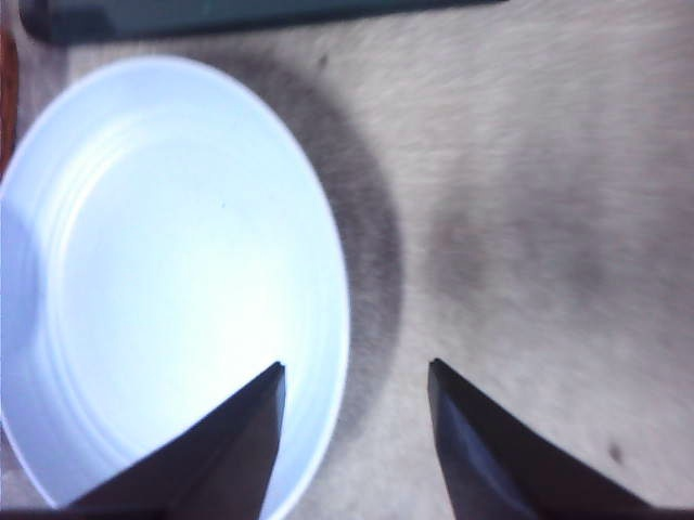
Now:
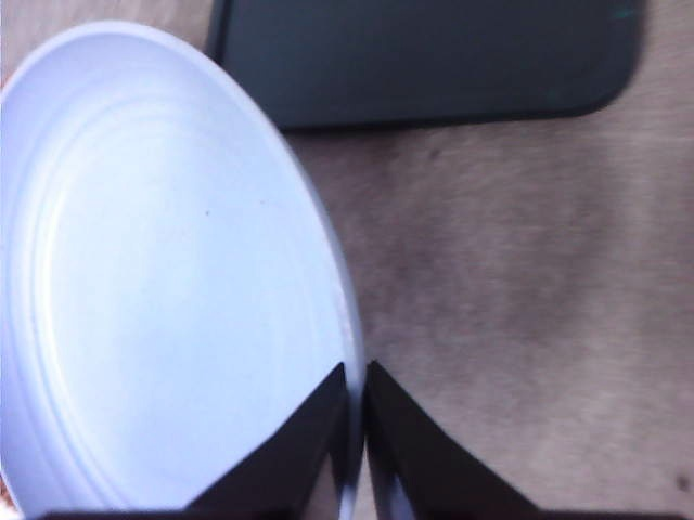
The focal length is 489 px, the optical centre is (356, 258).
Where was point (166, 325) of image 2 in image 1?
out of view
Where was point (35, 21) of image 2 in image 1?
out of view
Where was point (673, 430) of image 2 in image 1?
[605, 392]
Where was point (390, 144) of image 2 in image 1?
[269, 49]
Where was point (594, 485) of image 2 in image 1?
hidden
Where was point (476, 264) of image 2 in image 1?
[378, 203]
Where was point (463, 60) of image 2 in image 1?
out of view
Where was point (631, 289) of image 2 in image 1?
[559, 227]
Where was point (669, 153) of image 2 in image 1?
[607, 50]
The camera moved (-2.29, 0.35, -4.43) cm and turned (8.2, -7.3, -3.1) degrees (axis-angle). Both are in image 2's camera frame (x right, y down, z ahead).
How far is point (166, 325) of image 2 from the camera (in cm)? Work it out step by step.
In image 1: out of view, so can't triangulate
Estimated depth ≈ 17.7 cm
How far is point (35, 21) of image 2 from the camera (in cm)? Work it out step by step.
In image 1: out of view, so can't triangulate
Estimated depth ≈ 52.0 cm
